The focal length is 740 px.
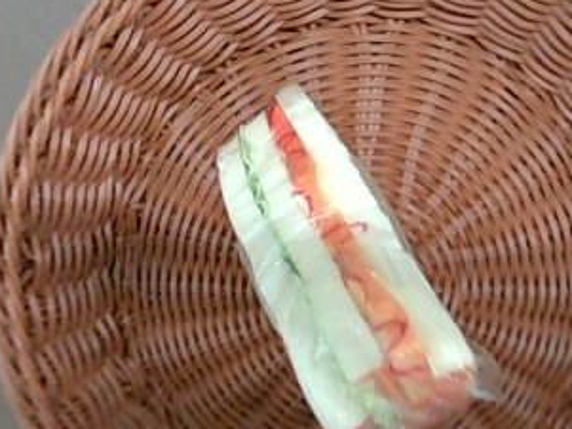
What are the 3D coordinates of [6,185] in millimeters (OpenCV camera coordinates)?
(-106, -11, 286)

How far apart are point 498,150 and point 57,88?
17.7 cm

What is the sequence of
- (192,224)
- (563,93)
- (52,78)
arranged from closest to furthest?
(52,78) < (563,93) < (192,224)

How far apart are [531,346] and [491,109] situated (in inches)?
4.07

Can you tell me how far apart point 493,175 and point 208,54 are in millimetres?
129

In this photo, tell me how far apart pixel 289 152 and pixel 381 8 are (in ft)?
0.25

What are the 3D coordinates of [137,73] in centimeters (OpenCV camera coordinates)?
(-5.8, -5.5, 29.7)

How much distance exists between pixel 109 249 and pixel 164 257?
0.079 ft

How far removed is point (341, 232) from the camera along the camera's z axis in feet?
0.79

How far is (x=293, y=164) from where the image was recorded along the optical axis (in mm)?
271

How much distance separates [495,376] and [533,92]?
123 mm

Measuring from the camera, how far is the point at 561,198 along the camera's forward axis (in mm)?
309

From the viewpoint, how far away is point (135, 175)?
0.33 meters

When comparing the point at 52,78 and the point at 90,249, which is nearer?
the point at 52,78

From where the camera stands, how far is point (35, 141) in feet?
0.92

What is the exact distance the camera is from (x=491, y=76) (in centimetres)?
31.0

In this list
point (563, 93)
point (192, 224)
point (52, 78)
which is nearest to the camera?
point (52, 78)

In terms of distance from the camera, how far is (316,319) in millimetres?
224

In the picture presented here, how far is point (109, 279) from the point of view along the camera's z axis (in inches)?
12.99

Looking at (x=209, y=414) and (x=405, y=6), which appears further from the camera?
(x=209, y=414)

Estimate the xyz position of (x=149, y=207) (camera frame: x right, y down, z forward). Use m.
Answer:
(-0.059, -0.002, 0.325)

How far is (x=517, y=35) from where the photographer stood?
0.965 feet

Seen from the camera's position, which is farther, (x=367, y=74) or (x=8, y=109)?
(x=8, y=109)
